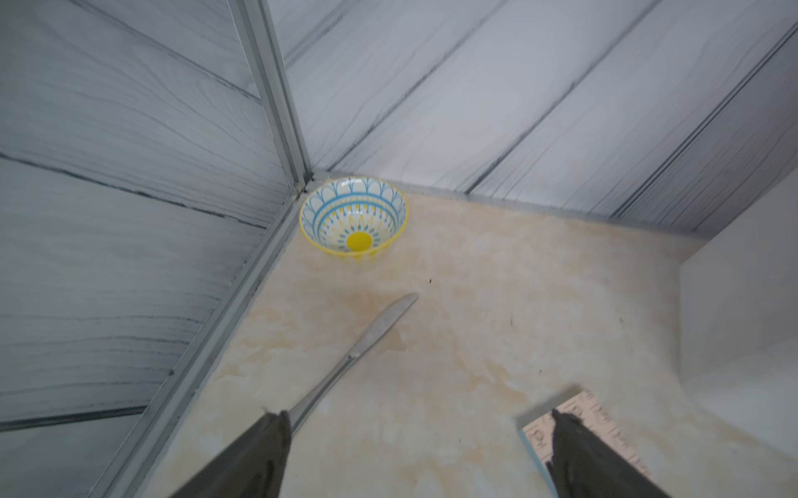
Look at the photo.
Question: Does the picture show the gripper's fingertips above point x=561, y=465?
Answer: Yes

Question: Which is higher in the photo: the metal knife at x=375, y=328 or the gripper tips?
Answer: The metal knife at x=375, y=328

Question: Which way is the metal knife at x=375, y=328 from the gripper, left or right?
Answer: Left

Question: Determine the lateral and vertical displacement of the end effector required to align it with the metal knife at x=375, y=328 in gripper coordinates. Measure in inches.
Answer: Left by 1.2in, down by 4.0in

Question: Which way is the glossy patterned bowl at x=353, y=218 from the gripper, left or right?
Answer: Left

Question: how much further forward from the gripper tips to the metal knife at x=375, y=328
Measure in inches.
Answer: Roughly 6.5in

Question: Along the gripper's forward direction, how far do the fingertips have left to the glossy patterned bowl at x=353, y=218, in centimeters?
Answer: Roughly 29.1cm

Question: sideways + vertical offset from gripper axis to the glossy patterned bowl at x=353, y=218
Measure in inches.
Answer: Left by 2.7in, down by 1.3in

